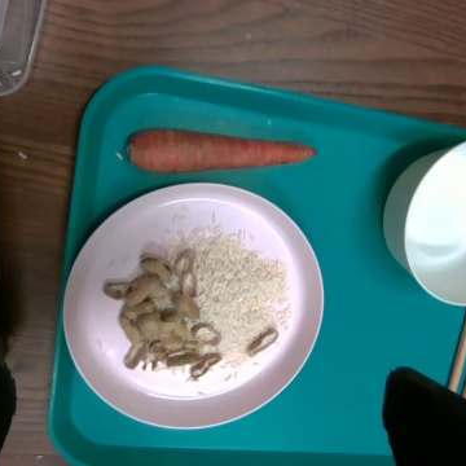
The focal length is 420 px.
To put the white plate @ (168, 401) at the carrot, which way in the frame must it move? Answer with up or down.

up

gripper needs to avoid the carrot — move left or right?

right

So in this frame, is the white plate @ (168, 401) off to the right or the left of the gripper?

left

